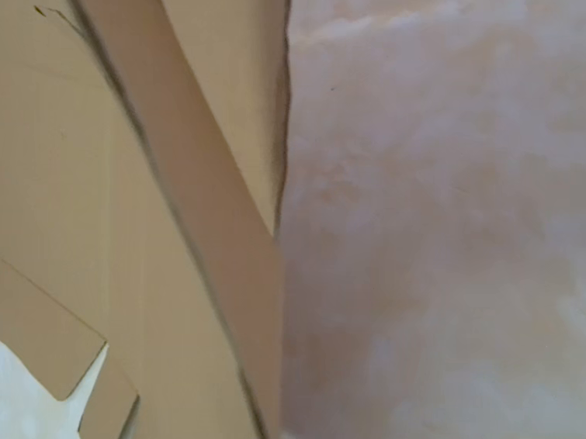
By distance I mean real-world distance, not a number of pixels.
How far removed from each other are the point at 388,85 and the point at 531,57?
0.200 feet

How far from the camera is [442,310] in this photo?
0.721 feet

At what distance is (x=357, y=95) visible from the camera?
0.253 m

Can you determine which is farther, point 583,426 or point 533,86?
point 533,86

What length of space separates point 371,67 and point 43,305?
25.4 centimetres

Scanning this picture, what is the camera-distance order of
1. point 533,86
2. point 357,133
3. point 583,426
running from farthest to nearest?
point 357,133, point 533,86, point 583,426

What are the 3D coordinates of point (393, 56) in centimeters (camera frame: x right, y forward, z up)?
(4.7, 24.7, 7.3)

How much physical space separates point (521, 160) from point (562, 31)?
0.169 ft

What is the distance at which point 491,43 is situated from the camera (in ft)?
0.736

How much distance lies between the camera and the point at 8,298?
1.198 feet

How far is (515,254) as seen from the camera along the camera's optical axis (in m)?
0.209

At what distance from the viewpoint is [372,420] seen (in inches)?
9.00

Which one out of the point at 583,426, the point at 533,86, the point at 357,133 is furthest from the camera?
the point at 357,133

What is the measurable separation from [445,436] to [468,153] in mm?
106

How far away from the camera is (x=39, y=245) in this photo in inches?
13.56

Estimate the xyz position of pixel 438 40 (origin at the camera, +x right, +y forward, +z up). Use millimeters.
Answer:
(66, 236, 77)

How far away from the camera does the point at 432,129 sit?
9.13 inches

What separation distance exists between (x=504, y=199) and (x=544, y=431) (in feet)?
0.263

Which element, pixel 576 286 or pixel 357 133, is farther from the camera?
pixel 357 133

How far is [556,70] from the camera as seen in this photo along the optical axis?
21.0 cm

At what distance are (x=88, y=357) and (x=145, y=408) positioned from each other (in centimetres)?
5.3

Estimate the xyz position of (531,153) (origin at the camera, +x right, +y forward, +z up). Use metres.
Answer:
(0.094, 0.210, 0.025)
